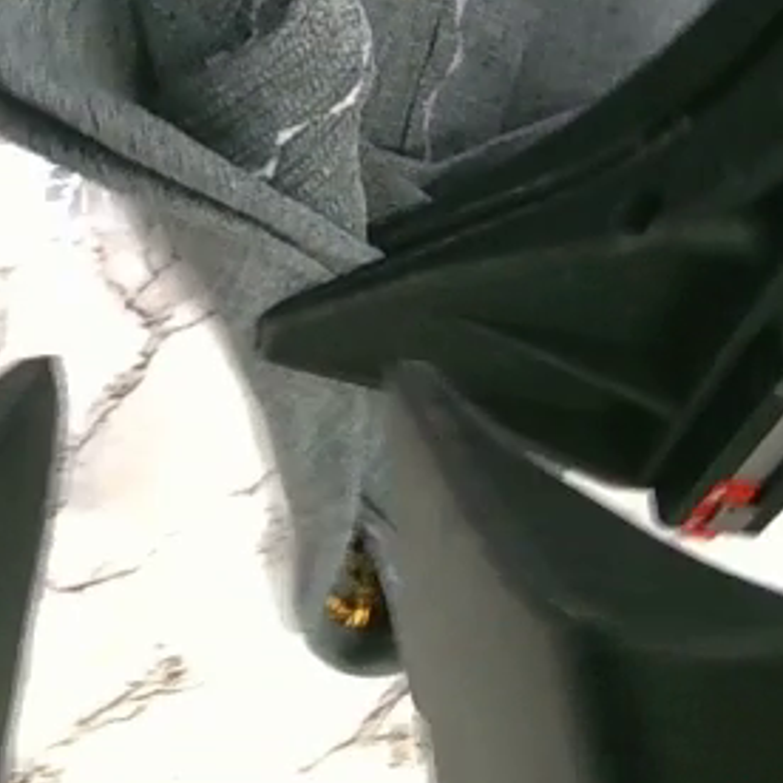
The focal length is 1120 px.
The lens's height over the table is 18.4 cm.
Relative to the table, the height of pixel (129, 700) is 0.0 cm.
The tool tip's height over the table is 7.0 cm.
